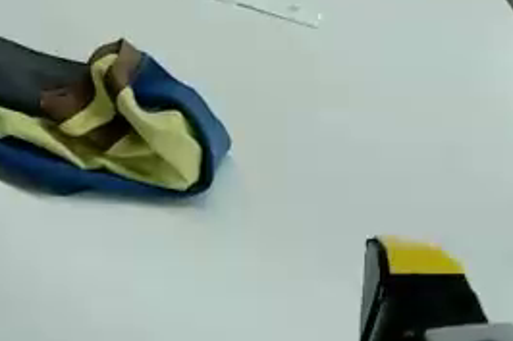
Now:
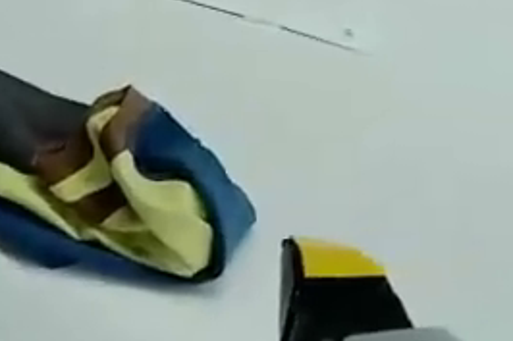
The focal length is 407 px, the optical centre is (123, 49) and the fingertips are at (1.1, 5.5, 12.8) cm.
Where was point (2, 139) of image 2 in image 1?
[9, 89]
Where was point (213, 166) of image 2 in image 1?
[197, 100]
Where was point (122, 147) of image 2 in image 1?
[124, 85]
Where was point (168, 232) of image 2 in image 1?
[169, 150]
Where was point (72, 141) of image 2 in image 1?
[72, 87]
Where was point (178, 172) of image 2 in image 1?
[170, 104]
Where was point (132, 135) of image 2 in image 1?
[131, 76]
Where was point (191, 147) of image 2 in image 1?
[178, 87]
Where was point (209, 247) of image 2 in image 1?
[199, 164]
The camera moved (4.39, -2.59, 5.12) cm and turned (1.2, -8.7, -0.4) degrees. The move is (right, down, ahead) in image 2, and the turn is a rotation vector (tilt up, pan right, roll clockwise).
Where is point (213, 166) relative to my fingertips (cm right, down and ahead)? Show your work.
Match in image 1: (197, 100)
Lens distortion: too large to triangulate
Depth ≈ 22.9 cm
Right of the camera ≈ 5.3 cm
Down from the camera ≈ 6.9 cm
From the fingertips = (right, down, depth) - fingertips = (5.3, 6.9, 22.9) - (1.1, 5.5, 12.8) = (4.2, 1.4, 10.1) cm
Between the fingers? no
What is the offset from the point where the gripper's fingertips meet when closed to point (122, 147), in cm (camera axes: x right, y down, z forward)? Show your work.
Match in image 1: (124, 85)
Lens distortion: small
Corrected for the turn = (124, 85) rotated by (-1.2, 8.7, 0.4) degrees = (186, 94)
Disparity in x = 186 - 122 = 64 px
Pixels from centre = 186 - 123 = 63 px
Depth = (focal length · move right - pixels from centre · move ahead) / disparity = (407 · 4.39 - 63 · 5.12) / 64 = (1786.73 - 322.56) / 64 = 1464.17 / 64 = 22.9 cm
Right of the camera = (x - centre x) · depth / focal length = (122 - 123) · 22.9 / 407 = -0.1 cm
Down from the camera = (y - centre y) · depth / focal length = (147 - 49) · 22.9 / 407 = 5.5 cm
From the fingertips = (right, down, depth) - fingertips = (-0.1, 5.5, 22.9) - (1.1, 5.5, 12.8) = (-1.2, 0.0, 10.1) cm
Between the fingers? no
